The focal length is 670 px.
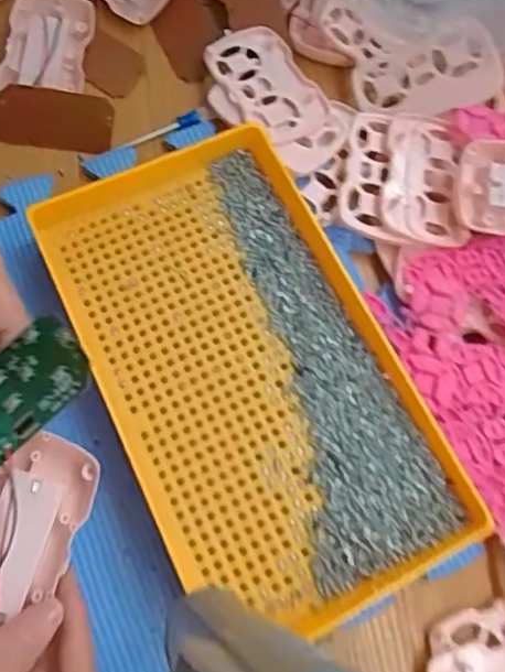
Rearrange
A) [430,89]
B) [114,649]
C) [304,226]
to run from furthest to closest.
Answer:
[430,89]
[304,226]
[114,649]

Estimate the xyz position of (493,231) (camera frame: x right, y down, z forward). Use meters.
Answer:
(0.140, -0.063, 0.407)

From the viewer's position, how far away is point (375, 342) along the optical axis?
0.383 metres

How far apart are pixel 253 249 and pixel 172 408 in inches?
3.98

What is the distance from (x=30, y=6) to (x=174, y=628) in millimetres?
380

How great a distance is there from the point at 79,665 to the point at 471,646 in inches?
8.07

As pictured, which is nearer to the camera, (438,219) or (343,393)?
(343,393)

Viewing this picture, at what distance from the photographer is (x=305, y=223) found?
1.283 ft

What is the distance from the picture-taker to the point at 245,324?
0.385 m

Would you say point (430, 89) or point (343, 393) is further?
point (430, 89)

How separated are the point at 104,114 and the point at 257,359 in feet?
0.584

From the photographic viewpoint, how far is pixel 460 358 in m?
0.401

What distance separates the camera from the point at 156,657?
13.90 inches

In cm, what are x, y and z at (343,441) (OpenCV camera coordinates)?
(4.6, 5.2, 37.5)

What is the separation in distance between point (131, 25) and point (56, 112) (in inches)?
3.63

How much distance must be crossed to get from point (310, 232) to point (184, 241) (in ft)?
0.240

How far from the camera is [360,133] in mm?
434

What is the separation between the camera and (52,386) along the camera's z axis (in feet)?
0.914

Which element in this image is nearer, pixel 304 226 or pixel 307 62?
pixel 304 226

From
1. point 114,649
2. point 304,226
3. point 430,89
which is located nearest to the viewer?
point 114,649

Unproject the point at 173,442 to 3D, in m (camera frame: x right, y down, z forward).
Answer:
(-0.042, 0.053, 0.364)

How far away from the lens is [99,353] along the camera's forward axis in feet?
1.196

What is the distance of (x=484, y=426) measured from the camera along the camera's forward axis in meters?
0.395
